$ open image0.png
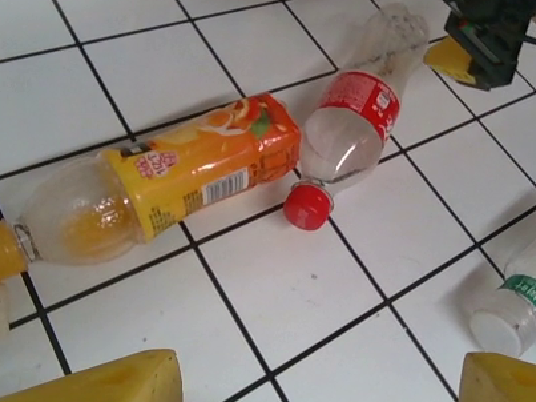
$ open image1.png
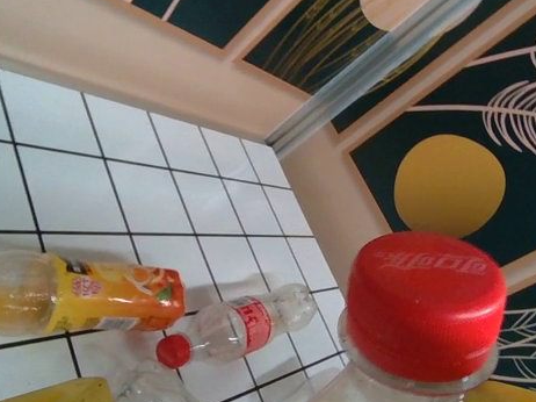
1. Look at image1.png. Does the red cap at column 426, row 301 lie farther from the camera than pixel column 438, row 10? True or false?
false
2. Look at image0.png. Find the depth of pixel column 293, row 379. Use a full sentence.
The camera depth at pixel column 293, row 379 is 0.330 metres.
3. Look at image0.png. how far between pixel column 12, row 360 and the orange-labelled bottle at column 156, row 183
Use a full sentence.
Taking depth into account, pixel column 12, row 360 and the orange-labelled bottle at column 156, row 183 are 0.126 metres apart.
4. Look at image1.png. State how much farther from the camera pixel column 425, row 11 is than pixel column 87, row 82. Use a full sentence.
Compared with pixel column 87, row 82, pixel column 425, row 11 is farther from the lens by 0.176 metres.
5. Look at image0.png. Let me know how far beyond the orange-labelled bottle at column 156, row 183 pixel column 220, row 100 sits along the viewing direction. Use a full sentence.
Compared with the orange-labelled bottle at column 156, row 183, pixel column 220, row 100 is farther from the lens by 0.121 metres.
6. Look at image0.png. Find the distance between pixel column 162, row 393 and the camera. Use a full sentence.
The camera depth at pixel column 162, row 393 is 0.087 metres.
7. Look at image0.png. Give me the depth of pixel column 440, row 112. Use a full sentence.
The distance between the lens and pixel column 440, row 112 is 0.482 metres.
